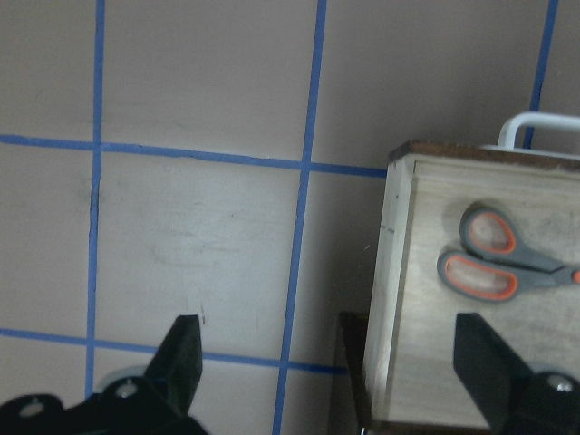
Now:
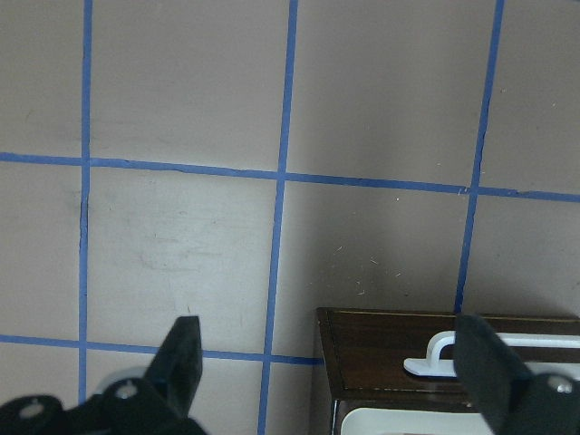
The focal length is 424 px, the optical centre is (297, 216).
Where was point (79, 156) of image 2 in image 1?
[90, 140]
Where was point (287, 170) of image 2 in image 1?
[312, 160]
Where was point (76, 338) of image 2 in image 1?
[84, 336]
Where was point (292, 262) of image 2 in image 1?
[315, 261]
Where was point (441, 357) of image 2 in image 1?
hidden
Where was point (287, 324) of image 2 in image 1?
[308, 329]
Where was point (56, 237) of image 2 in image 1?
[64, 227]
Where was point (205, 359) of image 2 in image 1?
[216, 362]
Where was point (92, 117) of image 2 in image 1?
[105, 98]
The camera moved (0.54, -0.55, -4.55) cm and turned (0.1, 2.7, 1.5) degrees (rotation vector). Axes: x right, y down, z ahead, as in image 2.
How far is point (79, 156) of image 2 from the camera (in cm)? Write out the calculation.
Match in image 1: (90, 140)
Lens distortion: small
Without the rotation = (90, 140) rotated by (-0.1, -2.7, -1.5) degrees = (63, 145)
Shift in x = 63 - 79 = -16 px
Pixels from centre = 63 - 297 = -234 px
Depth = (focal length × move right - pixels from centre × move ahead) / shift = (424 × 0.54 - (-234) × (-4.55)) / (-16) = (228.96 - 1064.7) / (-16) = -835.74 / (-16) = 52.2 cm
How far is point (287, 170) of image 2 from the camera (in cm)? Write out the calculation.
Match in image 1: (312, 160)
Lens distortion: small
Without the rotation = (312, 160) rotated by (-0.1, -2.7, -1.5) degrees = (291, 161)
Shift in y = 161 - 170 = -9 px, too small to triangulate
Estimated depth ≈ 52.2 cm
